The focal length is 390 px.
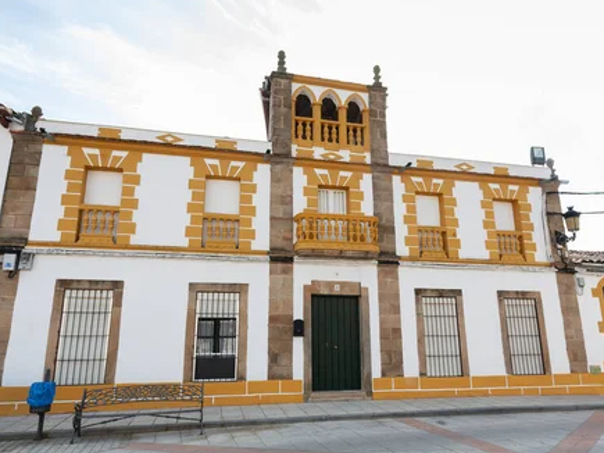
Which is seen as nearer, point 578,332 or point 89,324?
point 89,324

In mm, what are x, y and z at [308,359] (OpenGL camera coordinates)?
(182, -3508, -10103)

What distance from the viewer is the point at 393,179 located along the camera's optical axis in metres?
12.1

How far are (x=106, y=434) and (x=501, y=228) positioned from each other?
12254 millimetres

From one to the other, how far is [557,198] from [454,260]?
4.71m

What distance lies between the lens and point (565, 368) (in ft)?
37.4

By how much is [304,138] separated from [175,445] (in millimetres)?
8902

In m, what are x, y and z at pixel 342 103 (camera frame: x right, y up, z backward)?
(1.30, 3.96, -12.60)

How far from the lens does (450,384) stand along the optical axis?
10612 millimetres

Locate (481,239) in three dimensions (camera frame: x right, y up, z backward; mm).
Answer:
(5604, -416, -12110)

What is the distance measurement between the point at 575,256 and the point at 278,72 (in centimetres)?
1215

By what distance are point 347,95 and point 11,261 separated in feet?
34.3

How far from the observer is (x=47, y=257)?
9539 mm

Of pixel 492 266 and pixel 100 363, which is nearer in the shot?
pixel 100 363

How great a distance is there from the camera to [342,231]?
434 inches

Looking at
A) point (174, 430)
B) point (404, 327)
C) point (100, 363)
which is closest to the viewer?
point (174, 430)

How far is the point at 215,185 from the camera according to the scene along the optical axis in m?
11.1

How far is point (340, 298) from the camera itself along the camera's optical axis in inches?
428

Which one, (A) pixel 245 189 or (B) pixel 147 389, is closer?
(B) pixel 147 389

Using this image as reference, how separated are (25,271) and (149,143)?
14.6 feet

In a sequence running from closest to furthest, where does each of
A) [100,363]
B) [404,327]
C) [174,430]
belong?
[174,430], [100,363], [404,327]

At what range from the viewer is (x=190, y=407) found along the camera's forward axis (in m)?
8.92

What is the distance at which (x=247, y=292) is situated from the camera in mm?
10253
